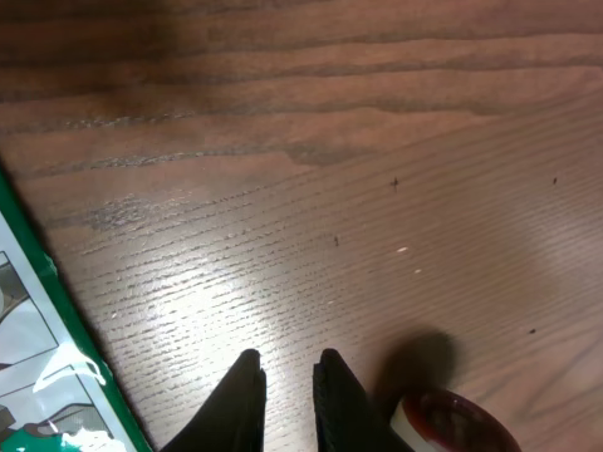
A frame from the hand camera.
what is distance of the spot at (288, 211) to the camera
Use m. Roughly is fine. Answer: 0.17 m.
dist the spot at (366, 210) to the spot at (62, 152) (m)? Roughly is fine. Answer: 0.12 m.
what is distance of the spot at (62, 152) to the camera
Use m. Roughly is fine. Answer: 0.13 m.
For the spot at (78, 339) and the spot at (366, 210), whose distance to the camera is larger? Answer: The spot at (366, 210).
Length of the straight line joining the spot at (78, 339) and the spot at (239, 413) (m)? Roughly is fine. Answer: 0.11 m.
